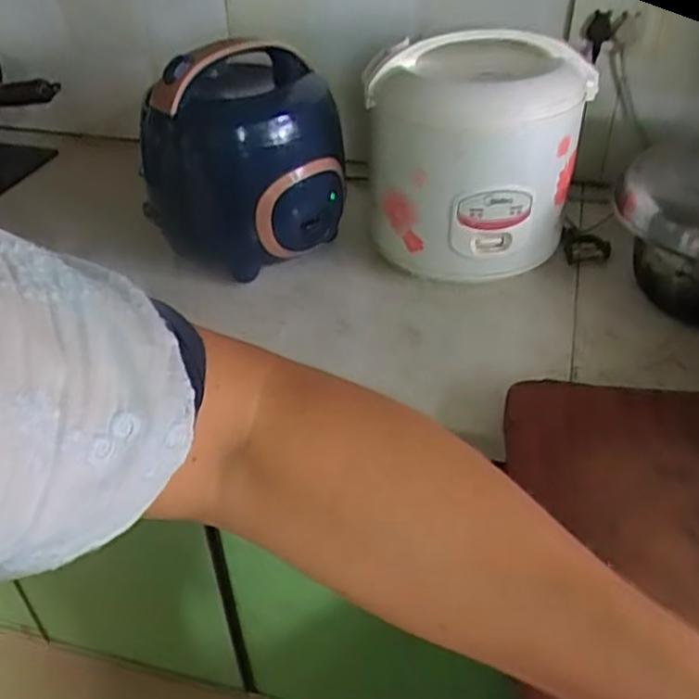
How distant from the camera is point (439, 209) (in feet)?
2.651

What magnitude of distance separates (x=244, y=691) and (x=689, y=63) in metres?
1.193

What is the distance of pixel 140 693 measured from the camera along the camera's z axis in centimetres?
118.3

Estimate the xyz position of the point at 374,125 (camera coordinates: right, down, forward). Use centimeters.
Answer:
(3.1, -27.0, 85.5)

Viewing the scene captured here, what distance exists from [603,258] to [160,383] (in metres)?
0.830

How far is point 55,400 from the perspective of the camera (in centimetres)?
18.7

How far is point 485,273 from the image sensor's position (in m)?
0.878

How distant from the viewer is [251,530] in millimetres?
256

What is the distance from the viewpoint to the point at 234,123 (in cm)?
79.5

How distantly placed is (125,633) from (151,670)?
0.098 m

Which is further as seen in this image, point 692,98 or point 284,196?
point 692,98

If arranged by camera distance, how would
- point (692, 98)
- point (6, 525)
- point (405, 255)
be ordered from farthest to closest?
point (692, 98), point (405, 255), point (6, 525)

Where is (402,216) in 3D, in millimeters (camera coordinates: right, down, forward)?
(64, -160, 854)

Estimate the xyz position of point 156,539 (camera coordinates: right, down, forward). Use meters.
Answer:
(-0.266, 0.261, 0.976)

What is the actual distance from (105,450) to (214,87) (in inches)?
29.66

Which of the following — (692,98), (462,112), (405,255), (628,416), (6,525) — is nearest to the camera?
(6,525)

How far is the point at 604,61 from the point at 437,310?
0.455m

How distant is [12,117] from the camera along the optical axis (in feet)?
4.138

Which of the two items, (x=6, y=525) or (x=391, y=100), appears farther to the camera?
(x=391, y=100)

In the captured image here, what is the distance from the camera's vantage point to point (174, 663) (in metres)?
1.192

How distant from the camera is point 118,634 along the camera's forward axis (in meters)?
1.164

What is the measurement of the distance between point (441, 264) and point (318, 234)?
0.509ft

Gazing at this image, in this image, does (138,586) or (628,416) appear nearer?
(628,416)
